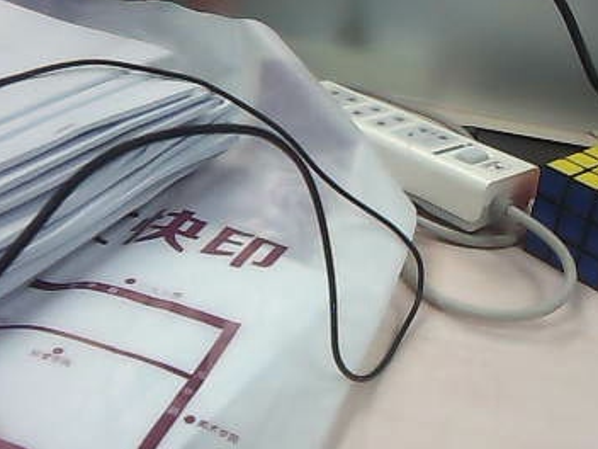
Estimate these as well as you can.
1. What's the distance to the spot at pixel 99,395 from the camera position?
(A) 698 mm
(B) 447 mm
(C) 286 mm
(C) 286 mm
2. What's the distance to the spot at pixel 580,424 from the camera position?
(A) 191 mm
(B) 548 mm
(C) 324 mm
(D) 113 mm
(C) 324 mm
3. What's the distance to the spot at pixel 24,252 from the camera position?
(A) 325 mm
(B) 687 mm
(C) 153 mm
(A) 325 mm
4. What's the distance to the spot at pixel 109,349 from the camera position?
(A) 524 mm
(B) 307 mm
(B) 307 mm
